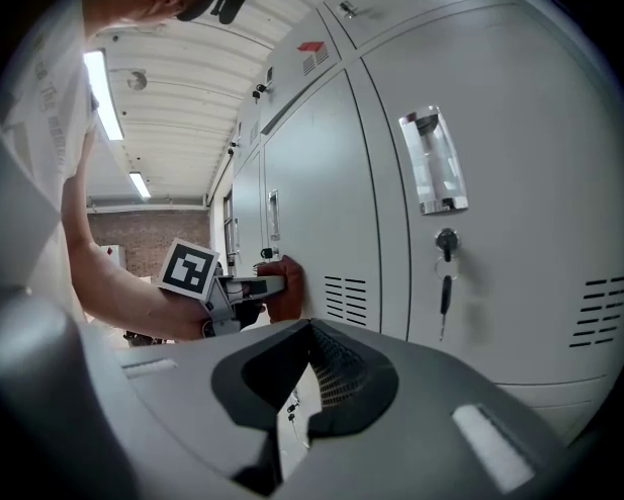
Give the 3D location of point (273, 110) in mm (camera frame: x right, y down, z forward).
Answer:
(-89, -322, 273)

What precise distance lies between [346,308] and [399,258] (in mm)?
95

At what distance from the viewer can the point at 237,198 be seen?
0.51 metres

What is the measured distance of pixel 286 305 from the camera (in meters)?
0.24

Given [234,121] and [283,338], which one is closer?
[283,338]

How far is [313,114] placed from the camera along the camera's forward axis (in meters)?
0.20

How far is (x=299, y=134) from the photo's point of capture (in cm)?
22.9

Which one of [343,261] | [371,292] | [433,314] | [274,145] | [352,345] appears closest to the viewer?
[352,345]

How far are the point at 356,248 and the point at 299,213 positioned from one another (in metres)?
0.12

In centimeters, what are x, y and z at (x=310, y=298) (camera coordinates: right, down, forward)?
(-0.2, 7.8, 24.3)

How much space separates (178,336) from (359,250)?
0.26m

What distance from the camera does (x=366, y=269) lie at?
0.17 meters

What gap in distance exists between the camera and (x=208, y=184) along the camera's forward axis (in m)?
2.92

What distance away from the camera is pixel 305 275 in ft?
0.81

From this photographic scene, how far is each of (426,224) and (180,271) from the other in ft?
0.87

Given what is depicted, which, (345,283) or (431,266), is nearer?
(431,266)

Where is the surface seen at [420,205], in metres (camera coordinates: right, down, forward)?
(0.098, -0.039, 0.118)

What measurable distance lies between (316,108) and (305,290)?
303mm

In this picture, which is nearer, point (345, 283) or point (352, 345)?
point (352, 345)

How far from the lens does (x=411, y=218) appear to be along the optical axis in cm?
12.6

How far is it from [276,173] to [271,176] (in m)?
0.02

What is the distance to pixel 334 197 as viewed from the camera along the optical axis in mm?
190

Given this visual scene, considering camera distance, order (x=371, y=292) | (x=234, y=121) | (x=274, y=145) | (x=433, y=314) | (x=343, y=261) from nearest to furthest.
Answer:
(x=433, y=314) < (x=371, y=292) < (x=343, y=261) < (x=274, y=145) < (x=234, y=121)
